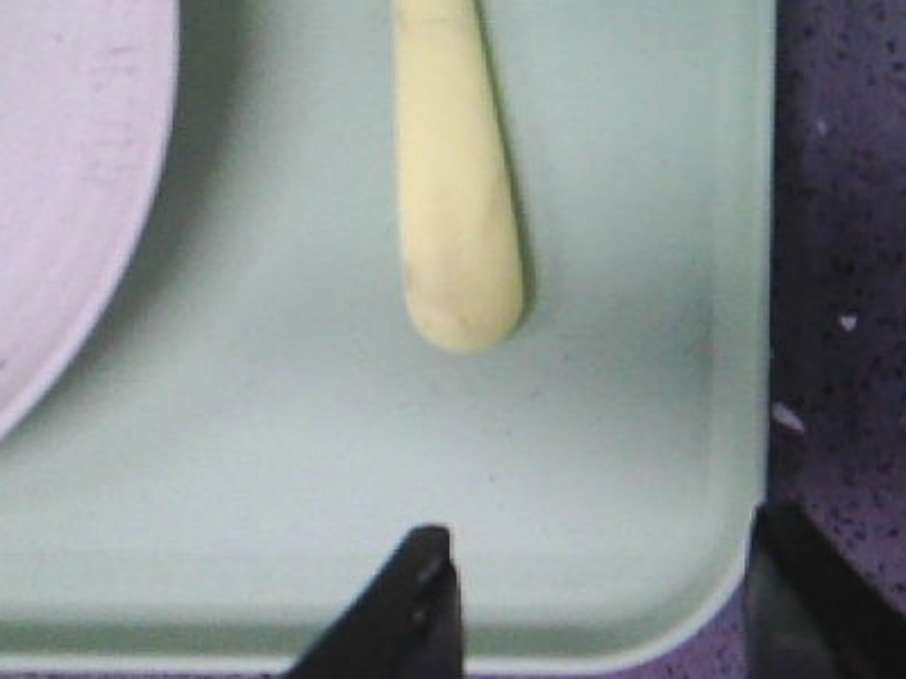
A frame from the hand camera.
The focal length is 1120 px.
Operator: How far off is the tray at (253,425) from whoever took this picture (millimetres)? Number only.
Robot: 216
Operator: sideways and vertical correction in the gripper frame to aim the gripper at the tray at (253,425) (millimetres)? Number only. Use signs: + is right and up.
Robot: (-70, -28)
